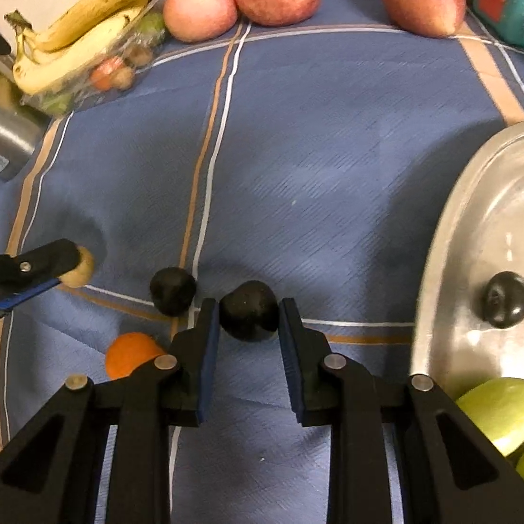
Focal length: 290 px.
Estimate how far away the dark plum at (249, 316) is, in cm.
12.2
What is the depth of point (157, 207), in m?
0.181
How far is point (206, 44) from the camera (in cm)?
22.9
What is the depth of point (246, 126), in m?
0.180
